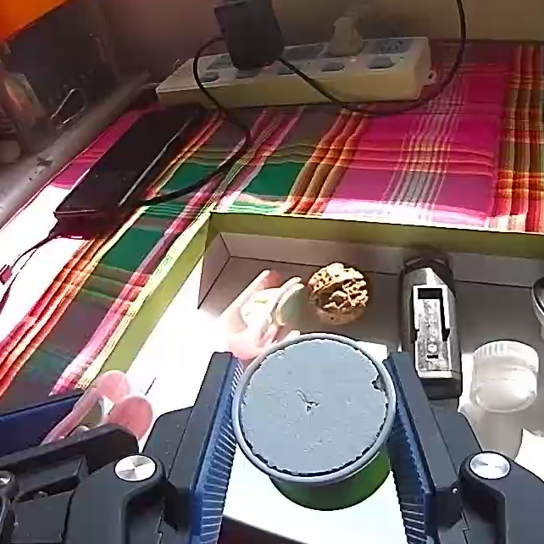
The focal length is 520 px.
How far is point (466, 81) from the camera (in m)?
0.402
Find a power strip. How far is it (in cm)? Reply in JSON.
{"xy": [391, 69], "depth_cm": 39.1}
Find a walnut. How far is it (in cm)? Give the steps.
Position in the image: (339, 291)
Edge pixels: (328, 265), (351, 322)
Apparent size = sqrt((351 - 328)**2 + (322 - 265)**2) = 61 px
True size ~ 2.8 cm
Distance from the camera = focal length * true size / apparent size = 520 * 2.8 / 61 = 23.9 cm
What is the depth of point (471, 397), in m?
0.190
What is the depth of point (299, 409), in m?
0.103
